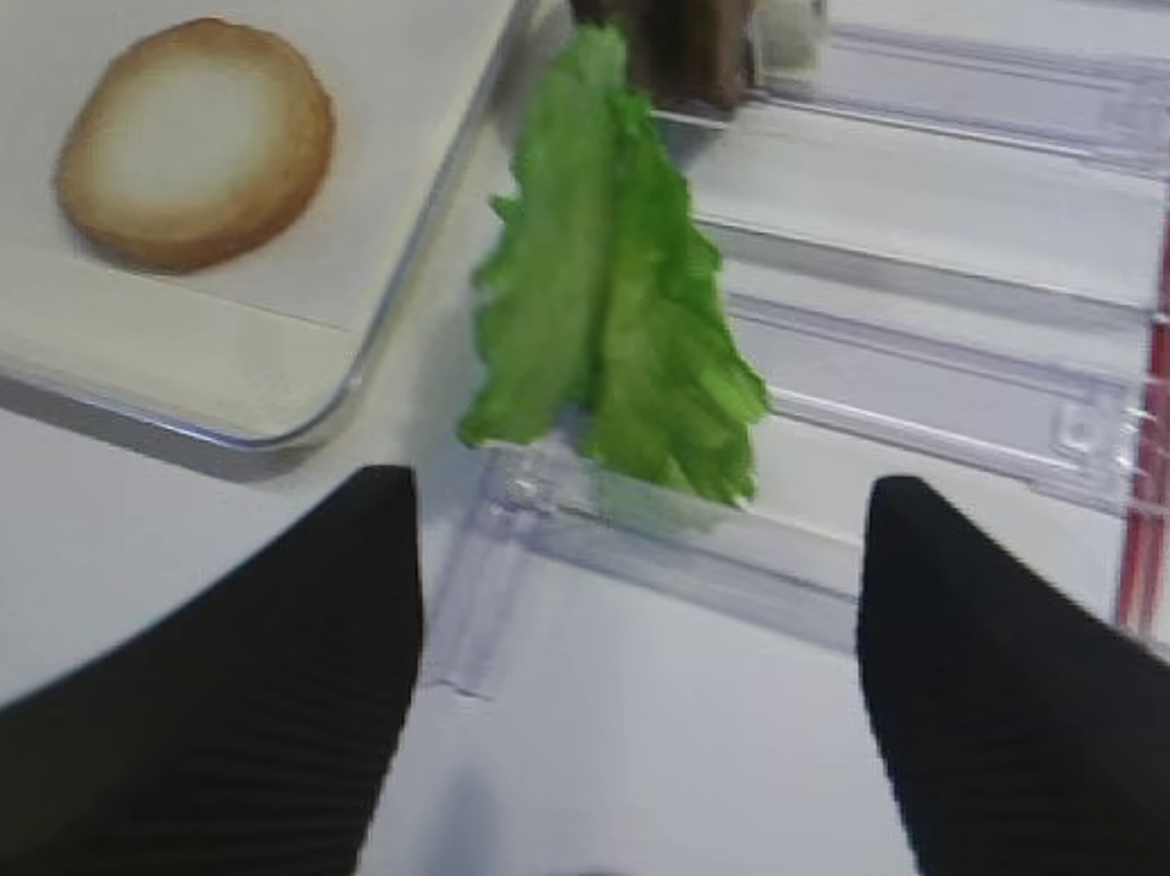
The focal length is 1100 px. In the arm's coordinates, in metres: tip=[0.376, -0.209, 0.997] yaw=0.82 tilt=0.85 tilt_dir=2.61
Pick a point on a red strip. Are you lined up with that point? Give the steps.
Red strip: pixel (1144, 547)
Going straight down, the gripper lands at: (827, 703)
Error right in the picture ≈ 0.085 m
Error up in the picture ≈ 0.037 m
Picture right, in the arm's axes = (cos(yaw), sin(yaw)) = (cos(0.82), sin(0.82)) = (0.682, 0.731)
Picture up, in the arm's axes = (-sin(yaw), cos(yaw)) = (-0.731, 0.682)
Move = error right × picture right + error up × picture up = 0.085 × (0.682, 0.731) + 0.037 × (-0.731, 0.682) = (0.031, 0.087) m
New position = tip + move = (0.376, -0.209) + (0.031, 0.087) = (0.407, -0.122) m
Distance to move = √(0.031² + 0.087²) = 0.092 m
Lined up (within 0.02 m)? 0.092 ≥ 0.02, so no
